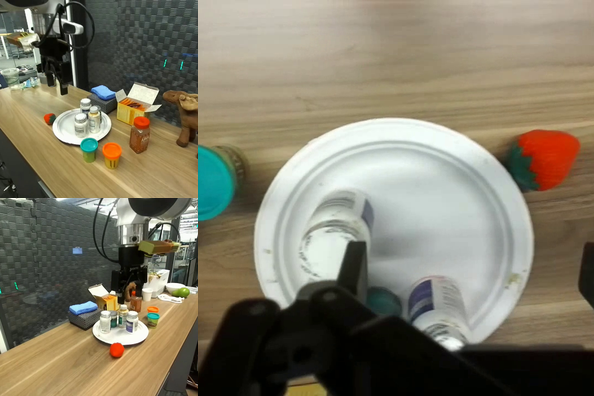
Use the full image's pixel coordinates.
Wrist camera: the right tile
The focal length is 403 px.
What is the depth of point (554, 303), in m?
0.357
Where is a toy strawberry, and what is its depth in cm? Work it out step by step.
Location: (549, 160)
Opposite edges: (542, 130), (542, 190)
Span in pixels = 190 - 130 = 60 px
Actual span ≈ 4.2 cm
Distance from the camera = focal length × actual span / span in pixels = 403 × 4.2 / 60 = 28.2 cm
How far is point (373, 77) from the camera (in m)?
0.299
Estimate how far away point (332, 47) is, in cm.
29.2
